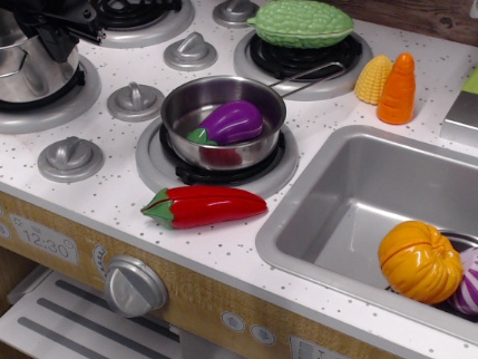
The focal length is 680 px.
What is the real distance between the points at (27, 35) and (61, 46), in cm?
3.3
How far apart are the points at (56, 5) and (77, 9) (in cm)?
1.7
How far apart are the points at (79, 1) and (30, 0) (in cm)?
3.4
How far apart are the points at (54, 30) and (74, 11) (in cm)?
2.6
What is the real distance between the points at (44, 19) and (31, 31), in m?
0.015
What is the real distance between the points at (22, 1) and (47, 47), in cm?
6.2
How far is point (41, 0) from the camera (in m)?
0.486
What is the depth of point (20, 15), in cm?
51.2
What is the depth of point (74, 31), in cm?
51.3
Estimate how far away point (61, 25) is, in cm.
51.0
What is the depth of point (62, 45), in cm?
52.4
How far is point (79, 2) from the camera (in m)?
0.493
